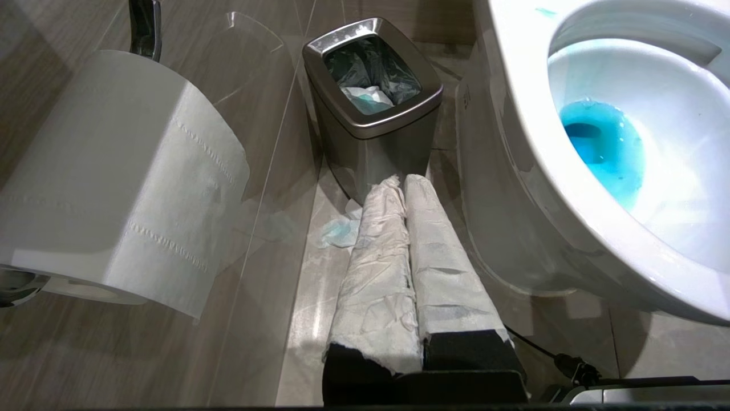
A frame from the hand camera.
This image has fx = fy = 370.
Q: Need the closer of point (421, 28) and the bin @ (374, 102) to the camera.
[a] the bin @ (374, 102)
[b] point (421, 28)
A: [a] the bin @ (374, 102)
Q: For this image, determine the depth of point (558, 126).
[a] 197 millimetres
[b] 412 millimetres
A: [b] 412 millimetres
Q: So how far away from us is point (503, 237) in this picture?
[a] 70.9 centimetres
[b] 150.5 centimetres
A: [a] 70.9 centimetres
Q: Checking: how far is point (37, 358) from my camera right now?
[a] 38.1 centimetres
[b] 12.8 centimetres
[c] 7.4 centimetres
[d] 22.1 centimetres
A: [d] 22.1 centimetres
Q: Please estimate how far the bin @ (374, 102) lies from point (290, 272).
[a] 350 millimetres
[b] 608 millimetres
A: [a] 350 millimetres
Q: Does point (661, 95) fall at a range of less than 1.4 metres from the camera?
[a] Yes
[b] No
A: [a] Yes
